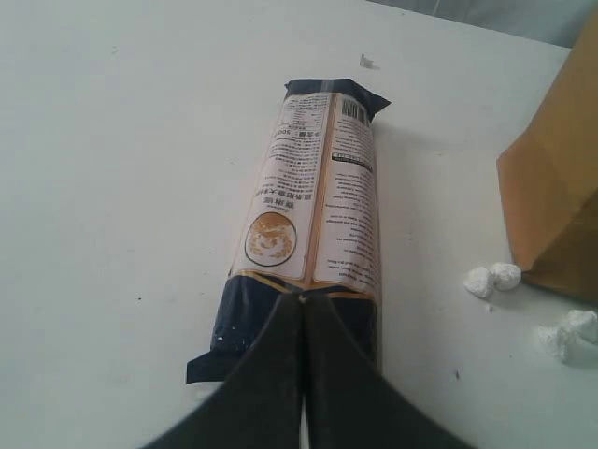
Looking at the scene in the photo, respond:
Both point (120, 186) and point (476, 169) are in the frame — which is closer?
point (120, 186)

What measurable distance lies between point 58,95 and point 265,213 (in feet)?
0.74

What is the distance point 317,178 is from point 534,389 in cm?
18.1

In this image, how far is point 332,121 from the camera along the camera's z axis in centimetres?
36.1

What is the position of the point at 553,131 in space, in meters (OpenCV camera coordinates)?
(0.180, -0.051, 0.327)

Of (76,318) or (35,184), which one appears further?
(35,184)

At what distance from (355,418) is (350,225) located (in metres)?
0.22

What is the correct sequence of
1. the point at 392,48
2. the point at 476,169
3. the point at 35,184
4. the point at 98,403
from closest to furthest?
the point at 98,403
the point at 35,184
the point at 476,169
the point at 392,48

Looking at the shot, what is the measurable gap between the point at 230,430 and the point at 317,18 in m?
0.59

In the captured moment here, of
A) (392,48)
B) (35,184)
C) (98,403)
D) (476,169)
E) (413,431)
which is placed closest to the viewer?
(413,431)

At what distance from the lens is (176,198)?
0.32m

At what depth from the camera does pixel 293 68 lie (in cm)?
48.6

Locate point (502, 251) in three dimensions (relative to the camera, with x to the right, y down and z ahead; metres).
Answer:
(0.151, 0.035, 0.342)

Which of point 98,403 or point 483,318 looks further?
point 483,318

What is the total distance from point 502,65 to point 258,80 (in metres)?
0.32

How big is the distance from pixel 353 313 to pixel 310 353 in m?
0.16

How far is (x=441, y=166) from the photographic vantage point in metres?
0.41

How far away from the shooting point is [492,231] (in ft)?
1.17

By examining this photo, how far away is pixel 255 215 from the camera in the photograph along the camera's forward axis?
0.29 metres

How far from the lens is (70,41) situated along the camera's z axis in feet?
1.49

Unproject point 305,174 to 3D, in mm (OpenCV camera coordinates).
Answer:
(5, -20, 318)

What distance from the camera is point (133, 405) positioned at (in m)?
0.22

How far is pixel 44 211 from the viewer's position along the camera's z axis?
0.974 feet
